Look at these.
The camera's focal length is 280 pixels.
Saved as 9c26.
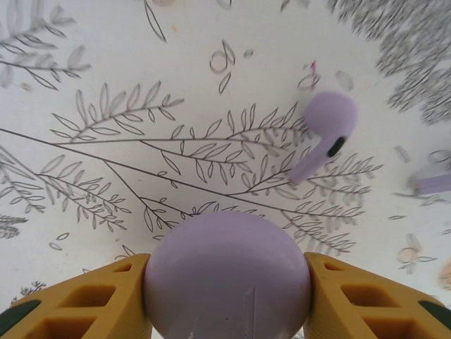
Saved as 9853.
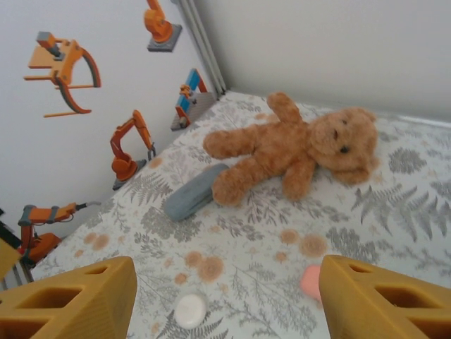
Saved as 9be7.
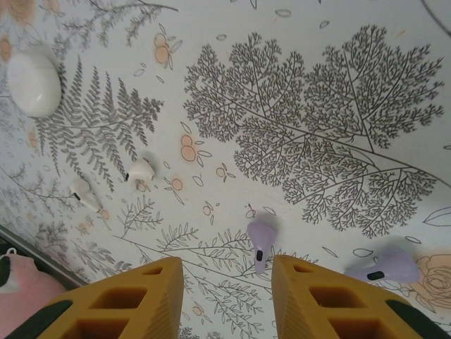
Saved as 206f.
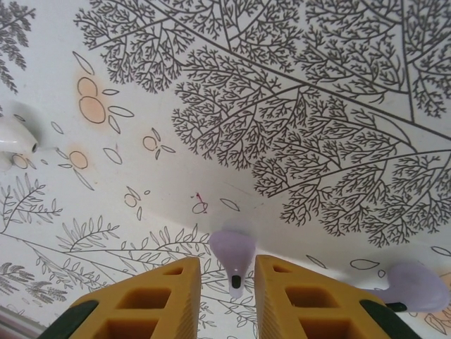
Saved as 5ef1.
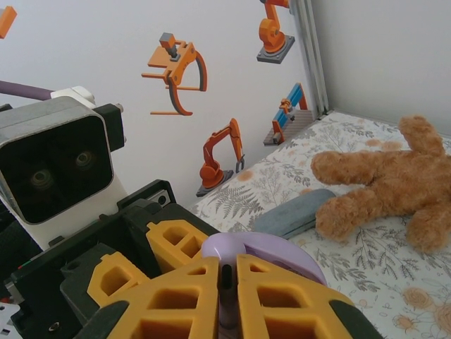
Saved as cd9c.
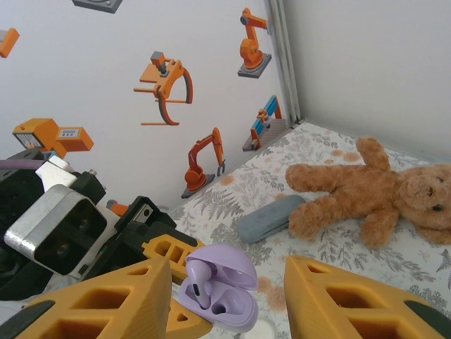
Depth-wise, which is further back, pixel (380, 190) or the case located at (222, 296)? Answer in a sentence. Checking pixel (380, 190) against the case located at (222, 296), the farther from the camera turns out to be pixel (380, 190).
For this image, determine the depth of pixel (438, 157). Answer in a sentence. The depth of pixel (438, 157) is 63.7cm.
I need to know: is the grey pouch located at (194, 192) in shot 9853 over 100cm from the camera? no
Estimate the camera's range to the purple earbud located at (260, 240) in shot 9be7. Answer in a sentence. The distance from the camera to the purple earbud located at (260, 240) in shot 9be7 is 14.7cm.
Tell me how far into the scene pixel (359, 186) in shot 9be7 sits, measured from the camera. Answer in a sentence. Pixel (359, 186) in shot 9be7 appears at a camera distance of 12.7cm.
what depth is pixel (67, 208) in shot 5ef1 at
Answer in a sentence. The camera sees pixel (67, 208) in shot 5ef1 at a depth of 12.2cm.
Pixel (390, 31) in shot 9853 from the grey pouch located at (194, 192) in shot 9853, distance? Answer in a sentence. The straight-line distance between pixel (390, 31) in shot 9853 and the grey pouch located at (194, 192) in shot 9853 is 47.9cm.
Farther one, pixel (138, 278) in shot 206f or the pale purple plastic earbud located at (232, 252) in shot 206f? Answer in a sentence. Between pixel (138, 278) in shot 206f and the pale purple plastic earbud located at (232, 252) in shot 206f, the object deeper in the scene is the pale purple plastic earbud located at (232, 252) in shot 206f.
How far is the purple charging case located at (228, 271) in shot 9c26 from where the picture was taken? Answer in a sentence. The purple charging case located at (228, 271) in shot 9c26 sits 7.0cm from the camera.
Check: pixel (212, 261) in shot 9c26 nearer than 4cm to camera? no
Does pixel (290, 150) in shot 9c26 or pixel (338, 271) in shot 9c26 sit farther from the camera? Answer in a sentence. Of pixel (290, 150) in shot 9c26 and pixel (338, 271) in shot 9c26, the one farther from the camera is pixel (290, 150) in shot 9c26.
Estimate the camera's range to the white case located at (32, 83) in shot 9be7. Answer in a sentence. Relative to the camera, the white case located at (32, 83) in shot 9be7 sits at a depth of 20.7cm.
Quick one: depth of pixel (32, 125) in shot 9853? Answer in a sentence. From where the picture was taken, pixel (32, 125) in shot 9853 is about 61.0cm away.
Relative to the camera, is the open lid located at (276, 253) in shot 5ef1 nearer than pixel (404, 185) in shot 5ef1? yes
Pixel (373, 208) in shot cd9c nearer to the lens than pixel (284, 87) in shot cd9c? yes
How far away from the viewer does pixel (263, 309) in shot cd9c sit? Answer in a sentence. The estimated depth of pixel (263, 309) in shot cd9c from the camera is 47.6cm.
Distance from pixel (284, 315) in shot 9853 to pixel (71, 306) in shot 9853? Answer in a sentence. Pixel (71, 306) in shot 9853 and pixel (284, 315) in shot 9853 are 38.1cm apart.
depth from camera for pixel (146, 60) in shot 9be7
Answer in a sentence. Relative to the camera, pixel (146, 60) in shot 9be7 sits at a depth of 17.0cm.
